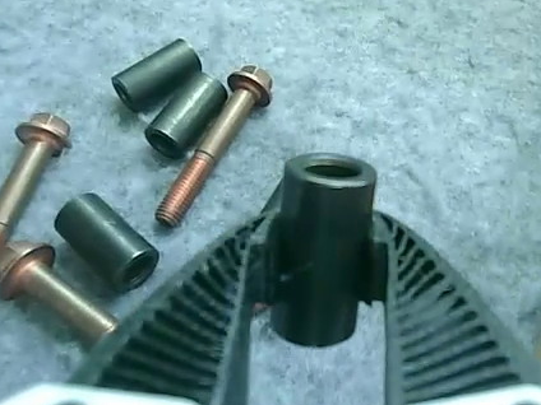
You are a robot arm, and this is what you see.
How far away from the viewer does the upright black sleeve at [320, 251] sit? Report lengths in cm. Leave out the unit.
11.1
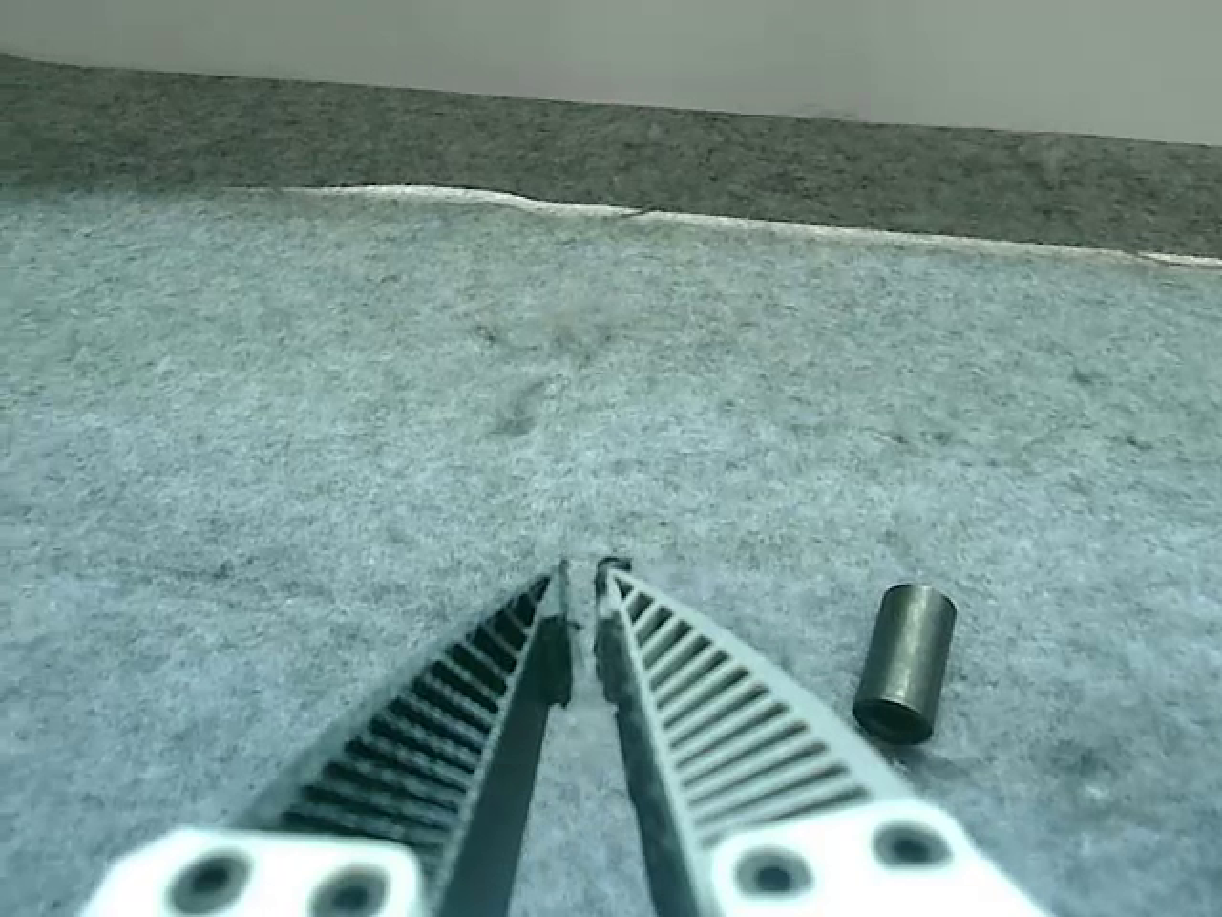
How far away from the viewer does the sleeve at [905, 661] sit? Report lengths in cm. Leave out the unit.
19.8
